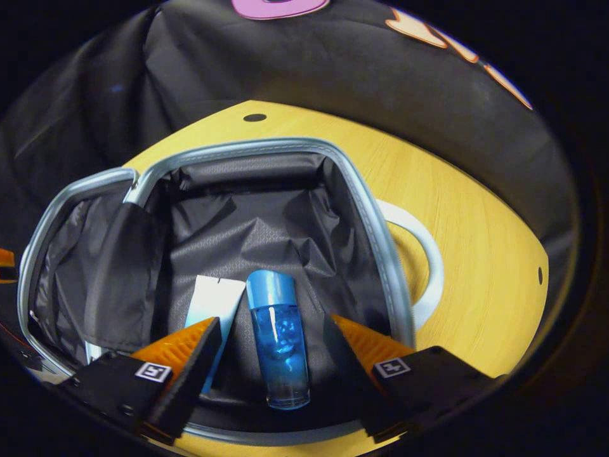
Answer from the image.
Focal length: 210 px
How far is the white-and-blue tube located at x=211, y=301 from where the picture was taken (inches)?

6.2in

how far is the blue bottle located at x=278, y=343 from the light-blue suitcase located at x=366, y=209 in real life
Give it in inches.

5.5in

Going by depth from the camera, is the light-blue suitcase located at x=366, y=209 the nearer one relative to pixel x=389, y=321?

No

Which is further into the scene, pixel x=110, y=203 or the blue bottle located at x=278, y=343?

Pixel x=110, y=203

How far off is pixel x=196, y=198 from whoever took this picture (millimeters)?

234mm

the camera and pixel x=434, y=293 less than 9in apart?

Yes

